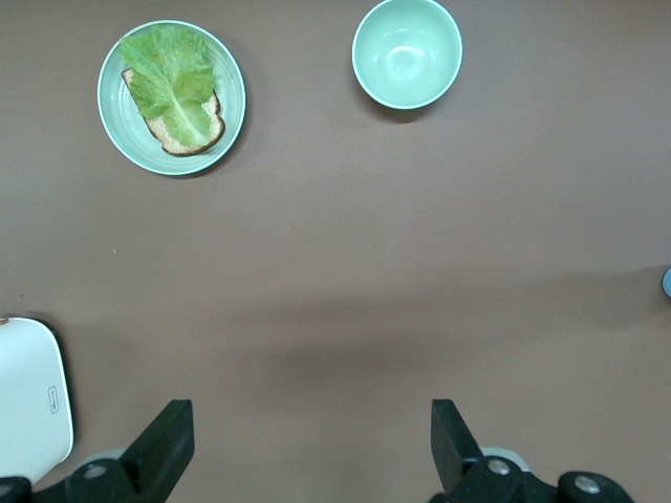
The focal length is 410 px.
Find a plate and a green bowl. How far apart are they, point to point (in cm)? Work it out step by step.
Plate: at (124, 125), depth ≈ 55.8 cm
Green bowl: at (406, 47), depth ≈ 54.0 cm
Gap in the image plane ≈ 39.9 cm
Depth gap = 55.8 - 54.0 = 1.8 cm
Total distance = √(gap in the image plane² + depth gap²) = √(39.9² + 1.8²) = 39.9 cm
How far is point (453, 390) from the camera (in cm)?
60.8
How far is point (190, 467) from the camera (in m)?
0.64
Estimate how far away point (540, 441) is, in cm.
61.6
